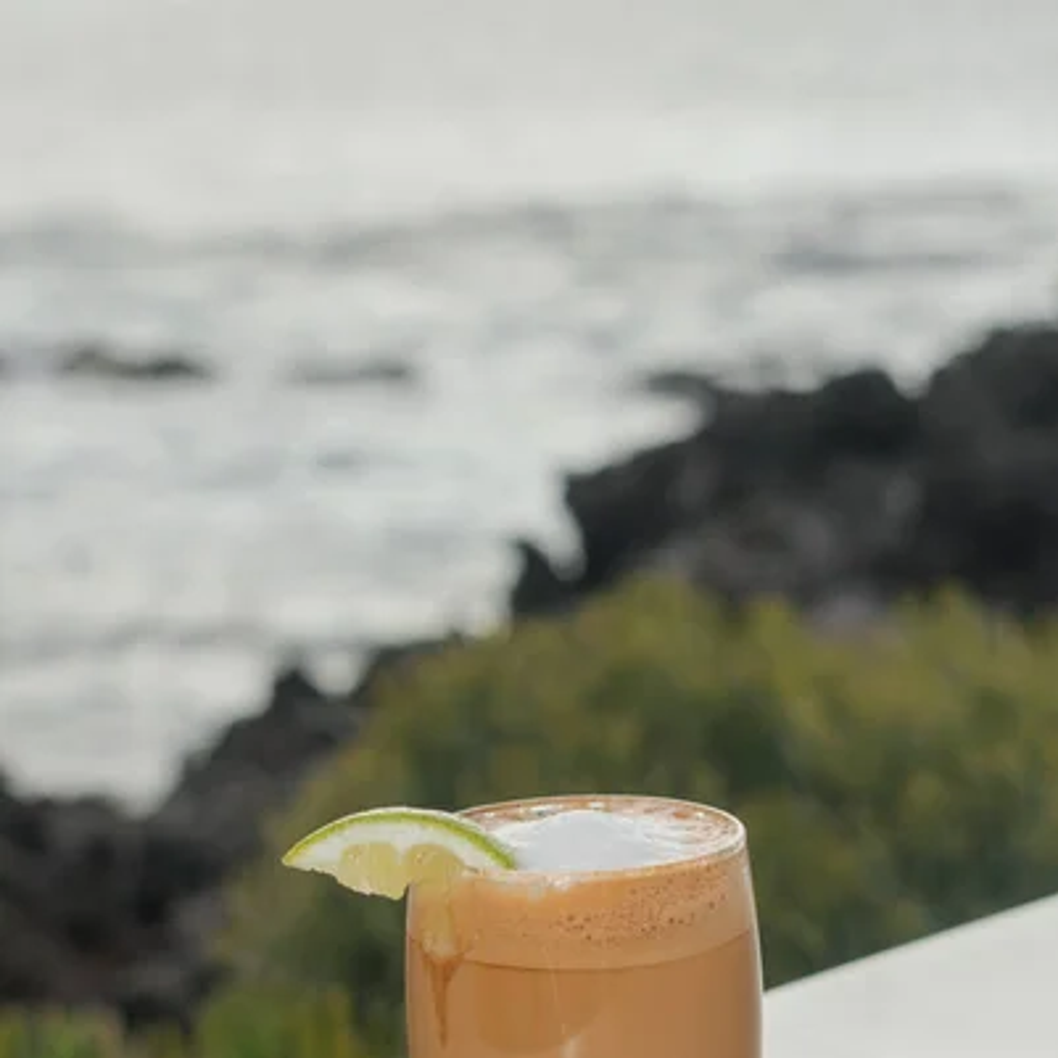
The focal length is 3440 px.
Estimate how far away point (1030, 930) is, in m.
0.820
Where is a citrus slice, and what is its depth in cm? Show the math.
Pixel: (399, 850)
Endpoints: (286, 853), (507, 850)
Apparent span = √((507 − 286)² + (853 − 850)²) = 221 px
Actual span ≈ 3.5 cm
Depth = focal length × actual span / apparent span = 3440 × 3.5 / 221 = 54.5 cm
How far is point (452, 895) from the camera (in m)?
0.550
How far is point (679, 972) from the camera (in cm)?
54.7
